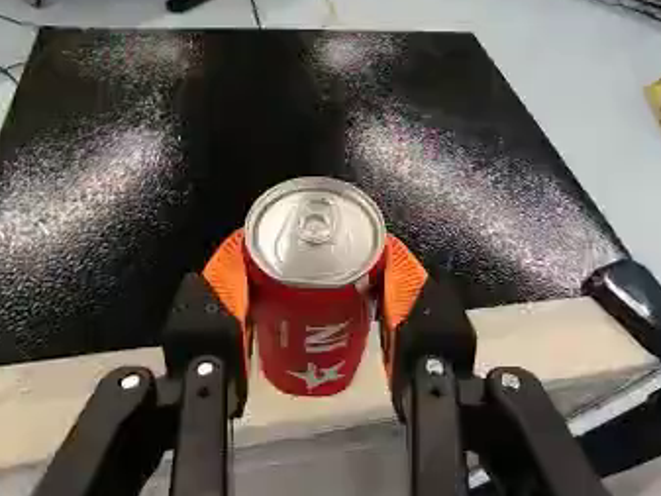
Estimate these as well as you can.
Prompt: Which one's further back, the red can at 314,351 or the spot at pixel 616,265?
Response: the spot at pixel 616,265

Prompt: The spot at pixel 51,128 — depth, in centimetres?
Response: 34.9 centimetres

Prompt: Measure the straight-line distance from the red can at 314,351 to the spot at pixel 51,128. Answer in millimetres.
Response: 285 millimetres

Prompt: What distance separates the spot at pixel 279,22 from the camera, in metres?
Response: 1.899 metres

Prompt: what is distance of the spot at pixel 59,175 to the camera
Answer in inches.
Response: 12.8 inches

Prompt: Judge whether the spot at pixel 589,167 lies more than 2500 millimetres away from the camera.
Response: no

